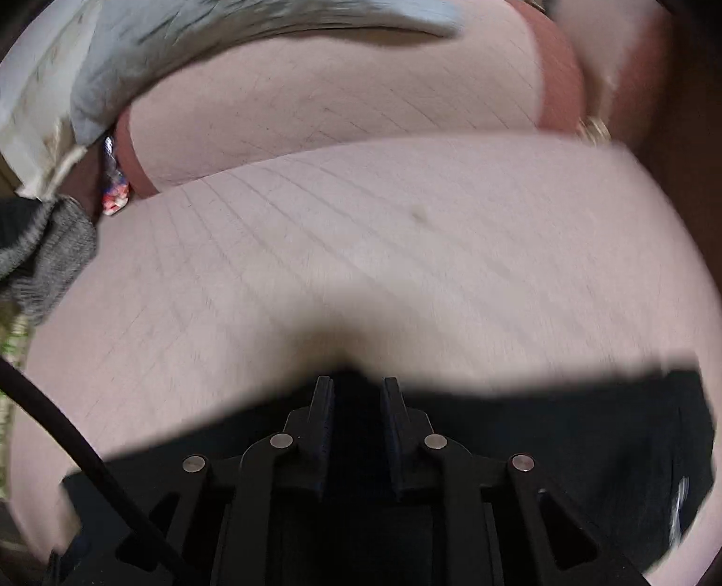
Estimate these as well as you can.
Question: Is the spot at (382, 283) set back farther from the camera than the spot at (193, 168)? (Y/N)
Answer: N

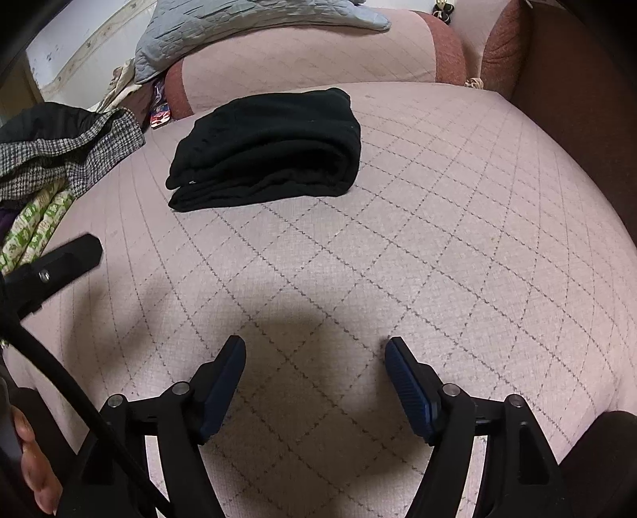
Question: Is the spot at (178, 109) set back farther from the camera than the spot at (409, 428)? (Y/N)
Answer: Y

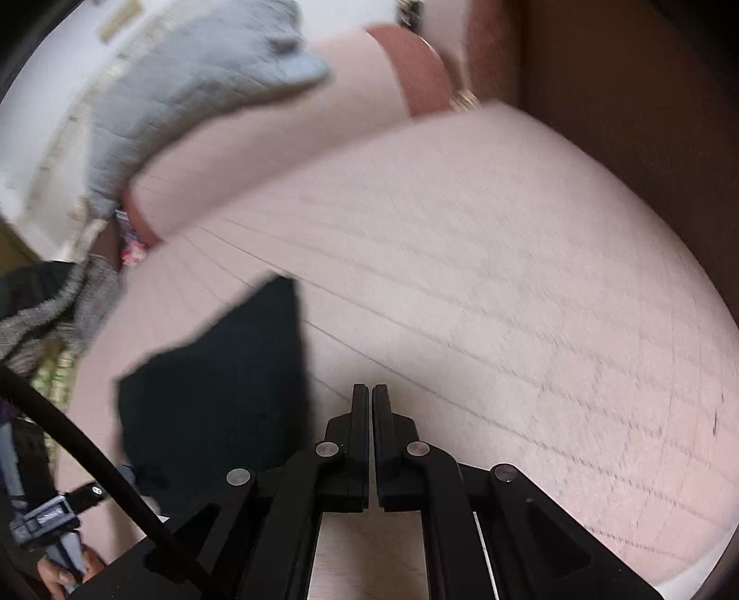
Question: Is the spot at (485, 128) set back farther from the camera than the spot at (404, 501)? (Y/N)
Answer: Y

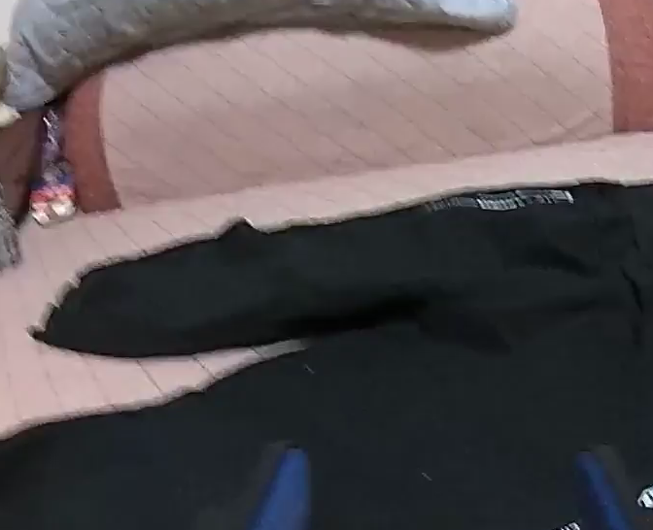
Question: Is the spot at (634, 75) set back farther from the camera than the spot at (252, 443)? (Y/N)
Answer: Y

